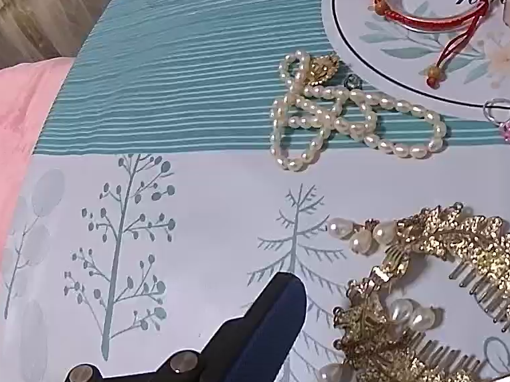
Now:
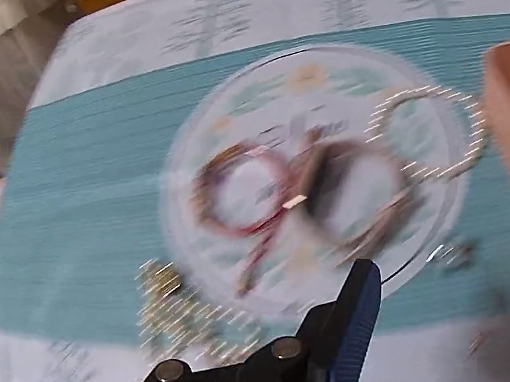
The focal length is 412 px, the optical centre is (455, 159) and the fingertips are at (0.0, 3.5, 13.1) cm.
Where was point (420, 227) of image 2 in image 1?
out of view
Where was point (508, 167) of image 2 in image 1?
out of view
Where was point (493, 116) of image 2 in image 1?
out of view
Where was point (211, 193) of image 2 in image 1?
out of view
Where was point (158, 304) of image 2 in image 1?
[301, 97]
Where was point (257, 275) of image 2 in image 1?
[450, 68]
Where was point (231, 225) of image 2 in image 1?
[421, 19]
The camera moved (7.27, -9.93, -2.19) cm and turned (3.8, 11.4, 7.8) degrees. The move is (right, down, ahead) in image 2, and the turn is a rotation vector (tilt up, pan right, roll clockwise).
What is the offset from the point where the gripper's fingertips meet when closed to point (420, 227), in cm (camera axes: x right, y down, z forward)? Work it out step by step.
Match in image 1: out of view, so can't triangulate
Depth by eye ~ 24.7 cm
Right of the camera = (x - centre x) * depth / focal length = (420 - 455) * 24.7 / 412 = -2.1 cm
Down from the camera = (y - centre y) * depth / focal length = (227 - 159) * 24.7 / 412 = 4.1 cm
Offset = (right, down, depth) - fingertips = (-2.1, 4.1, 24.7) - (0.0, 3.5, 13.1) = (-2.1, 0.6, 11.6) cm
Would closing now pinch that exact spot? no
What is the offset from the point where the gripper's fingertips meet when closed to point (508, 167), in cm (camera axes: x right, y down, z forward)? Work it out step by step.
Match in image 1: out of view, so can't triangulate
Depth by eye ~ 27.2 cm
Right of the camera = (x - centre x) * depth / focal length = (508 - 455) * 27.2 / 412 = 3.5 cm
Down from the camera = (y - centre y) * depth / focal length = (167 - 159) * 27.2 / 412 = 0.5 cm
Offset = (right, down, depth) - fingertips = (3.5, 0.5, 27.2) - (0.0, 3.5, 13.1) = (3.5, -3.0, 14.1) cm
Would closing now pinch that exact spot? no
